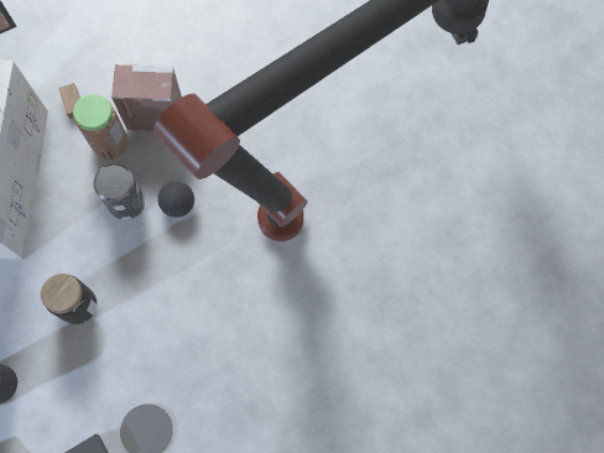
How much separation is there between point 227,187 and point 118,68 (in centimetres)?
28.3

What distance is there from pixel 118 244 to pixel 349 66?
54.7 cm

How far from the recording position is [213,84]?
1575mm

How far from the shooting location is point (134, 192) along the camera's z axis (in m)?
1.42

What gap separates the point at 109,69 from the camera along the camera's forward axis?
1579mm

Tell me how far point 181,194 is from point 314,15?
0.46 meters

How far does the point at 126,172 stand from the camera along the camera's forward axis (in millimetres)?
1398

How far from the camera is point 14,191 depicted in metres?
1.41

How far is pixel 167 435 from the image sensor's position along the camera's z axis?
140.4cm

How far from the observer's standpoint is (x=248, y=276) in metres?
1.48

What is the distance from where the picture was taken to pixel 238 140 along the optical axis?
0.89m

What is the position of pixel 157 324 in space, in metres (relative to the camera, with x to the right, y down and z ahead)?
(-0.249, 0.170, 1.455)

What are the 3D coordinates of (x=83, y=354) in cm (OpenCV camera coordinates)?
(-37.1, 21.7, 144.0)

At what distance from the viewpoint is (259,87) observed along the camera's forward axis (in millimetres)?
912

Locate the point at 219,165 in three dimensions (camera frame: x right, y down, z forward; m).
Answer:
(-0.089, -0.067, 0.909)
